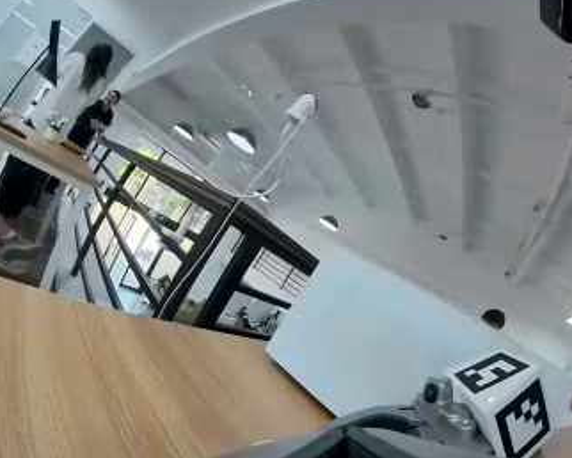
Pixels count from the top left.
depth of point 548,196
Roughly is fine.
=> 8 ft
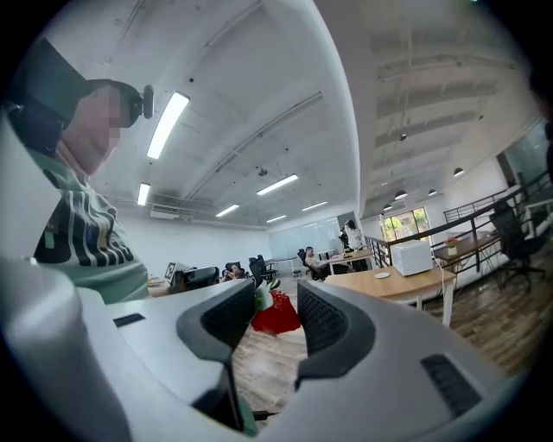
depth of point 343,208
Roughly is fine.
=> 20 ft
